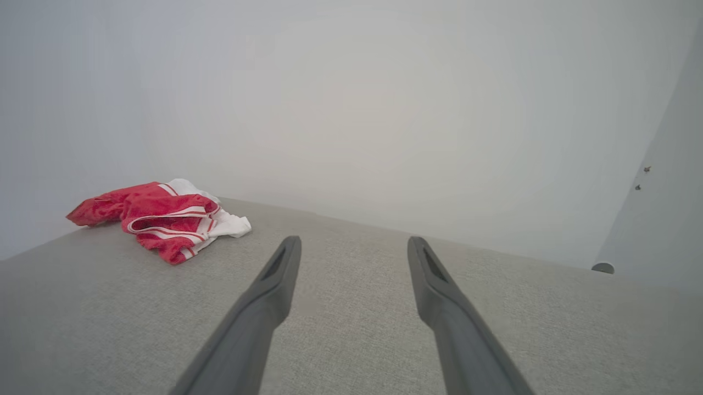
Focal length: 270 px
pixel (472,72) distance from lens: 0.501 m.
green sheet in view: N.
